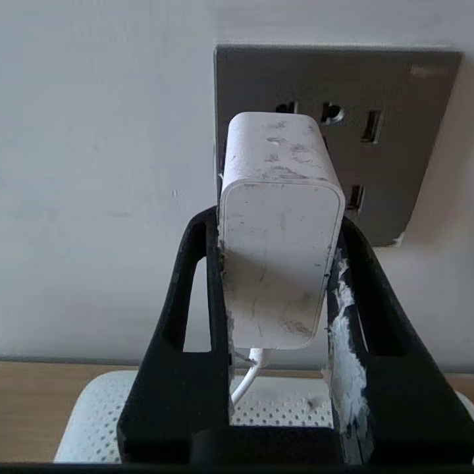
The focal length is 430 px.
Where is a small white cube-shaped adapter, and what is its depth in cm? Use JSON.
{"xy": [279, 230], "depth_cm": 11.0}
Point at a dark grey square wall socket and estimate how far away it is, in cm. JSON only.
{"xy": [378, 118], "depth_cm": 17.7}
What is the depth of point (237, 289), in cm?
12.0
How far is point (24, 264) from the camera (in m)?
0.243
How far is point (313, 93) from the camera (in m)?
0.171
